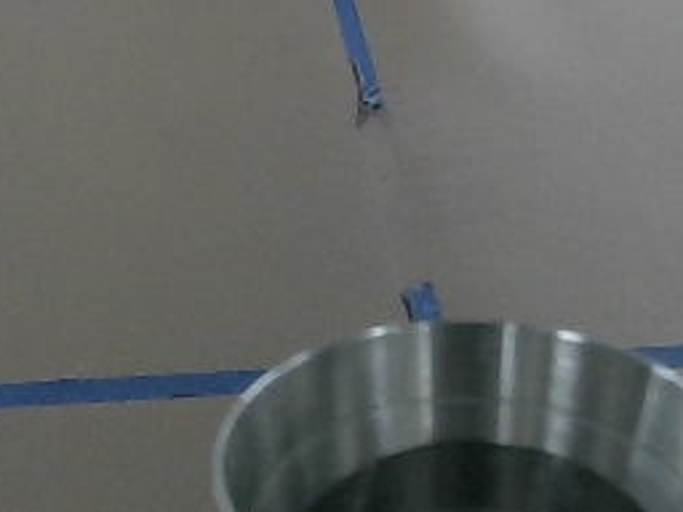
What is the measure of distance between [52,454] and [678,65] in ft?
1.057

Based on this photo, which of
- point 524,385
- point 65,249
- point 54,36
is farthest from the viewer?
point 54,36

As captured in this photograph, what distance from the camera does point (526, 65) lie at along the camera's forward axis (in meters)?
0.517

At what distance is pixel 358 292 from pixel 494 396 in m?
0.152

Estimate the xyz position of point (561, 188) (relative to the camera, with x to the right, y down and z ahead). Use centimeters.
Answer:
(7.7, -2.4, 43.2)

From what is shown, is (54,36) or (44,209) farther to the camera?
(54,36)

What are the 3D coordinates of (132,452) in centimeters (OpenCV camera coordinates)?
(-5.3, 5.0, 32.1)

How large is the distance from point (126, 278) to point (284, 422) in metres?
0.176

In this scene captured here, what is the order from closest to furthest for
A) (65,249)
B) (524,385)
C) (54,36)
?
(524,385) → (65,249) → (54,36)

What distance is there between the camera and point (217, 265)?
0.391 m

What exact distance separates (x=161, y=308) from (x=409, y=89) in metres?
0.170

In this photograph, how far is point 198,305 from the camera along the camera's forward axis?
1.225ft

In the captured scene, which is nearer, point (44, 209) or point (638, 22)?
point (44, 209)

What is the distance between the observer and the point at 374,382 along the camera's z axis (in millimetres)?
229

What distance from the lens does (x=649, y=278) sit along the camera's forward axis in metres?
0.388

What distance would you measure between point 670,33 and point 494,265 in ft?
0.685

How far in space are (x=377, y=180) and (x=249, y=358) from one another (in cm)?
10.7

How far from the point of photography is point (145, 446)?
323 mm

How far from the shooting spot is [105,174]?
0.437 metres

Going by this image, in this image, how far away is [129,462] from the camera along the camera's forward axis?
12.53 inches

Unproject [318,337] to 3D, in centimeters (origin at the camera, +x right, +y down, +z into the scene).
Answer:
(-0.7, 2.3, 36.2)

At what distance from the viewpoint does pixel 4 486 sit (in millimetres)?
311
